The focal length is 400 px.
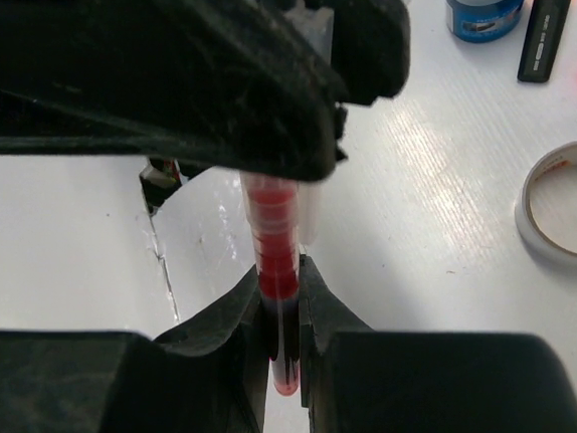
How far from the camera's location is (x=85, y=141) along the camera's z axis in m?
0.068

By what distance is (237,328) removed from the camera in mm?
80

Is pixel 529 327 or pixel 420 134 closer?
pixel 529 327

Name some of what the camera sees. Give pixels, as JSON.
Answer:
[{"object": "thin red clear-plastic pen", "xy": [272, 246]}]

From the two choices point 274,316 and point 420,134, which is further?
point 420,134

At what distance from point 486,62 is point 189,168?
322mm

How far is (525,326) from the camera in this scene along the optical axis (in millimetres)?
293

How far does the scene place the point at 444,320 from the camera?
12.48 inches

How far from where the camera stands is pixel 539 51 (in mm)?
313

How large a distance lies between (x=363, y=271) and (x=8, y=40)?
320mm

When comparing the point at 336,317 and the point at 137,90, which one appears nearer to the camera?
the point at 137,90

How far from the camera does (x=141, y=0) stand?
4.5cm

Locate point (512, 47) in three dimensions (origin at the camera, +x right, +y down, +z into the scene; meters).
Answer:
(0.196, -0.148, 0.334)

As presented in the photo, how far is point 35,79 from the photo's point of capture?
6.6 centimetres

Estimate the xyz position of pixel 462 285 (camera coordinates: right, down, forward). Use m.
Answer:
(0.142, 0.057, 0.316)

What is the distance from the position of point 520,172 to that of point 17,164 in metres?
0.654

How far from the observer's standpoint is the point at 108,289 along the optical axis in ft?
1.552

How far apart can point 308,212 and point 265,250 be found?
30.7 cm
